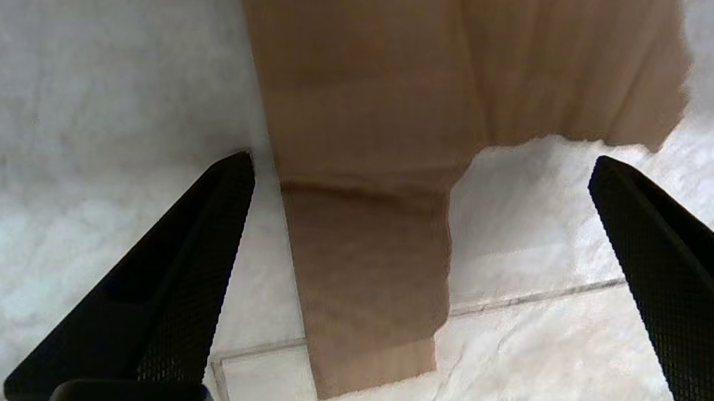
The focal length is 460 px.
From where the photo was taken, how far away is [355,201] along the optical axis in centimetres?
15.0

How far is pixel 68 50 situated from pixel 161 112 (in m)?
0.03

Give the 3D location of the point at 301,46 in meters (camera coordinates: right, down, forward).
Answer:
(-0.016, -0.043, 0.129)

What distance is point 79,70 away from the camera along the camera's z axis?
13.4cm

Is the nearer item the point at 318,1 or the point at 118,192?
the point at 318,1

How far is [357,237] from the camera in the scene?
15.4 centimetres

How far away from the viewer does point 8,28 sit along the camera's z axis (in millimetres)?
126

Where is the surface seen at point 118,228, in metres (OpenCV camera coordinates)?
(-0.077, 0.009, 0.154)

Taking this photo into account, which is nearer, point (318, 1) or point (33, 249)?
point (318, 1)

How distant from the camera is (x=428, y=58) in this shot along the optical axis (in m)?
0.13

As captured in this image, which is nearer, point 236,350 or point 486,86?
point 486,86

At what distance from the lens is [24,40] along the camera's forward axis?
12.9 cm

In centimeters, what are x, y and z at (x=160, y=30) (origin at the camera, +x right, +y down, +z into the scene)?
(-5.7, -4.9, 13.5)

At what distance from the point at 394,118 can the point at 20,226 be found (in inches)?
4.69

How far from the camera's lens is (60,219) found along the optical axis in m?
0.15

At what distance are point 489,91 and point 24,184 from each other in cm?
14.2

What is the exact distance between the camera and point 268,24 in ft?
0.42

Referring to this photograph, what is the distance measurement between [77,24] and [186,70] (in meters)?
0.03

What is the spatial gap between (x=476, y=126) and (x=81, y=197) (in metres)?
0.12

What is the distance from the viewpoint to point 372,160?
0.14 m

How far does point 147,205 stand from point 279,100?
0.06m
